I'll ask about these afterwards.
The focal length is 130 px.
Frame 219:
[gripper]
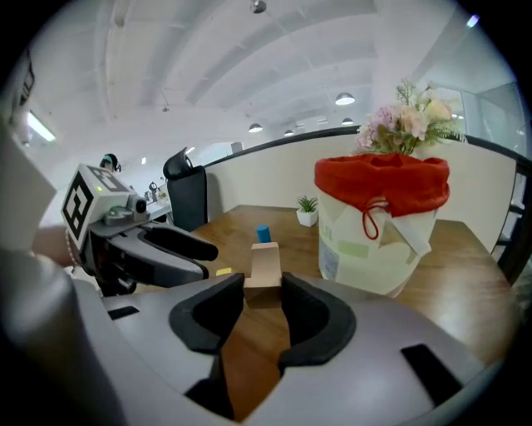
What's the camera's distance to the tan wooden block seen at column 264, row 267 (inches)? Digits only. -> 4.4
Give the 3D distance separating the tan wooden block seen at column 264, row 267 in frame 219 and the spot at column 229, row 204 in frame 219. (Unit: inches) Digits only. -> 27.8
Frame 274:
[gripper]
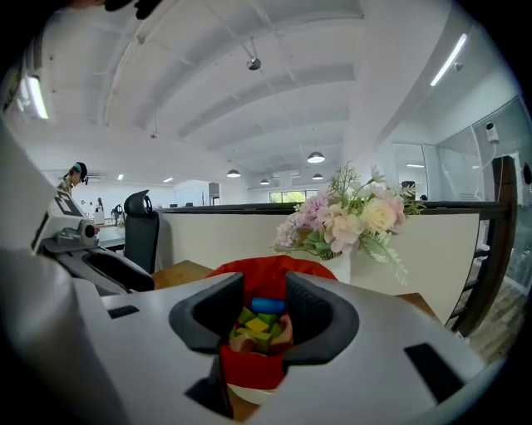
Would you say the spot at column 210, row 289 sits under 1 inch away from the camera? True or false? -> false
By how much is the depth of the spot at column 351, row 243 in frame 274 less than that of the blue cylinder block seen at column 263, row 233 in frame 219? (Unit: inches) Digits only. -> 6.1
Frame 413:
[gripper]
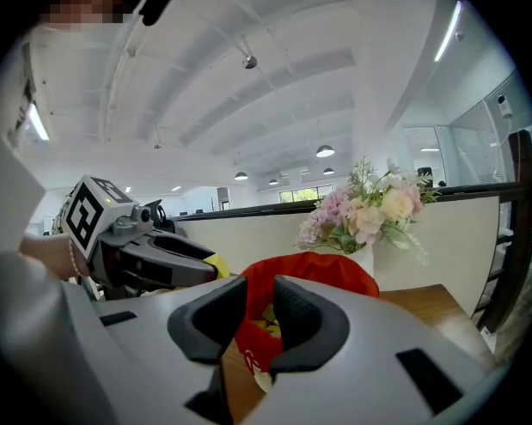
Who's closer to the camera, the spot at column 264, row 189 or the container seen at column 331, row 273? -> container seen at column 331, row 273
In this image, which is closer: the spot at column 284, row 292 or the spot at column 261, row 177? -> spot at column 284, row 292
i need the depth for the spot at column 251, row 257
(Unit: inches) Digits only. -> 19.4
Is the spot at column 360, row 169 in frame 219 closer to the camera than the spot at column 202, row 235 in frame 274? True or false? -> true
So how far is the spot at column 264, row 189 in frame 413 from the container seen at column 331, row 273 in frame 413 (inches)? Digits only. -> 245.6
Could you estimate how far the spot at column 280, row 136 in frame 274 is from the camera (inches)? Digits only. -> 151.9
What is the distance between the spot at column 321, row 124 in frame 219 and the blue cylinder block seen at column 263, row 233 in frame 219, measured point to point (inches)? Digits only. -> 234.2
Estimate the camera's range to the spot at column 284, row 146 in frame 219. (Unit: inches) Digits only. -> 17.3
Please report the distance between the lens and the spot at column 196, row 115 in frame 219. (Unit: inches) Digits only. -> 129.2
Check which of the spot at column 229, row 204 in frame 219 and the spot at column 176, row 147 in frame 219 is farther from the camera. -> spot at column 176, row 147 in frame 219
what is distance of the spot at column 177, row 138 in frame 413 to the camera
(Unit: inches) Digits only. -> 126.8
